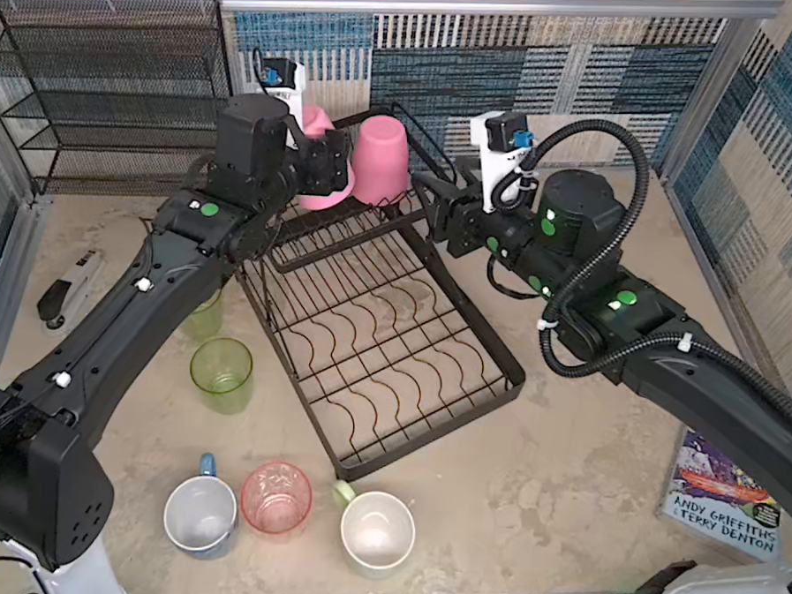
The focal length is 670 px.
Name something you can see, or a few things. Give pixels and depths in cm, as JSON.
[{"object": "black mesh shelf unit", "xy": [33, 54], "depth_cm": 104.9}, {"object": "white blue-handled mug", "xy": [199, 511], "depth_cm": 82.9}, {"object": "pink translucent glass cup", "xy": [276, 496], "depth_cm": 86.2}]
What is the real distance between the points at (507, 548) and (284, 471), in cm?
30.0
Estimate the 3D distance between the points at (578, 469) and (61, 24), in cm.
97.9
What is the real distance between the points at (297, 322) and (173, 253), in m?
0.480
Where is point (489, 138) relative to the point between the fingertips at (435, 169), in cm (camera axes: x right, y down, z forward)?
3.1, -1.8, -11.4
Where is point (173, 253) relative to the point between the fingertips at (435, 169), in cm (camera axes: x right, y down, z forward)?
-24.9, 9.0, -18.7
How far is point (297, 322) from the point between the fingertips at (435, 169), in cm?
37.6
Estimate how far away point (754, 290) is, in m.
1.036
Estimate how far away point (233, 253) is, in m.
0.587
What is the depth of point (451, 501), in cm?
86.8
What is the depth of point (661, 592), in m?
0.653
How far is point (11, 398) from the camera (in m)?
0.461
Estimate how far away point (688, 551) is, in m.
0.829
